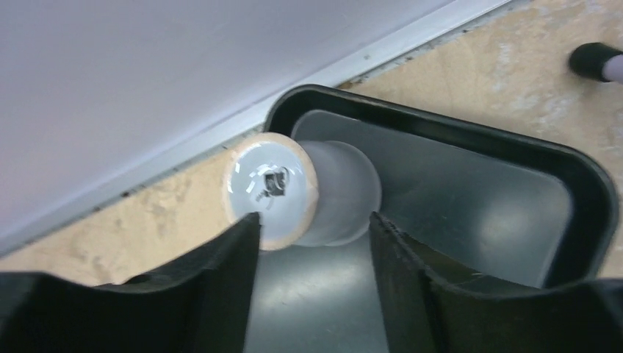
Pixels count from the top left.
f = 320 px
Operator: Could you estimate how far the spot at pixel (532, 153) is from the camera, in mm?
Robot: 196 mm
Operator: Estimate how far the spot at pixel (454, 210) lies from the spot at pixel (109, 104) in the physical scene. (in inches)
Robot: 10.8 in
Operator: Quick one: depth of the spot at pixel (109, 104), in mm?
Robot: 249 mm
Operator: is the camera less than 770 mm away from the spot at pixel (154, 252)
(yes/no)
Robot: yes
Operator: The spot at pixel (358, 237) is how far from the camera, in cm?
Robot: 25.4 cm
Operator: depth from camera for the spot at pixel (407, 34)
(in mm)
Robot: 258 mm
